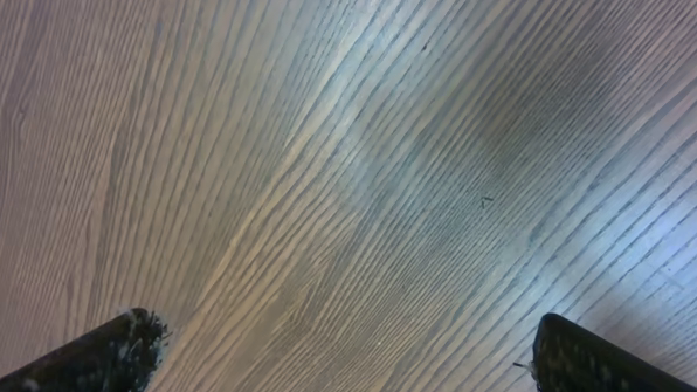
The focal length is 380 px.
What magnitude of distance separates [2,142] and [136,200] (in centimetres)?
13.5

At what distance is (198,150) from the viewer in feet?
0.935

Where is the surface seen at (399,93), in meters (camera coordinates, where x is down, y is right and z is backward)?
(-0.065, 0.032, -0.237)

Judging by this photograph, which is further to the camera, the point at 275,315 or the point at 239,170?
the point at 275,315

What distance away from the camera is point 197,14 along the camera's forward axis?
25.2 cm

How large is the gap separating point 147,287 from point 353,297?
0.192 meters

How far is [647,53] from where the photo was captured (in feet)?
0.655

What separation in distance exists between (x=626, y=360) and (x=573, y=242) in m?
0.197

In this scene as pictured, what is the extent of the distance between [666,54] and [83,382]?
274 mm

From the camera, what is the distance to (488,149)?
235 millimetres

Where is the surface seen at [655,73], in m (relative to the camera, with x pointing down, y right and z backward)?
(-0.067, 0.166, -0.201)

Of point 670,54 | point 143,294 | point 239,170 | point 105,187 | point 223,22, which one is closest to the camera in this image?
point 670,54

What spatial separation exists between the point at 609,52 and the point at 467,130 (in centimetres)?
8.5

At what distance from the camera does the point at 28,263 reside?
37.1 cm

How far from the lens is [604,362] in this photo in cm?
7.0

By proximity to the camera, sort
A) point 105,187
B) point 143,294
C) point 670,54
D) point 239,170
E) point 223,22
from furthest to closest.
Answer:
point 143,294, point 105,187, point 239,170, point 223,22, point 670,54

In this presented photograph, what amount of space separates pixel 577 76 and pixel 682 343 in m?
0.189

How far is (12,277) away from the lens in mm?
384

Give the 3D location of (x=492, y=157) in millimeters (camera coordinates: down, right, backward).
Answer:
(-24, 90, -236)

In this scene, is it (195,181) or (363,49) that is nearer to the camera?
(363,49)

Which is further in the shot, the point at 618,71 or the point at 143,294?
the point at 143,294

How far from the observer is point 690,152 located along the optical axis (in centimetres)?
20.9

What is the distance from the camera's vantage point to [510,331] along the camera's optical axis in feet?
0.890
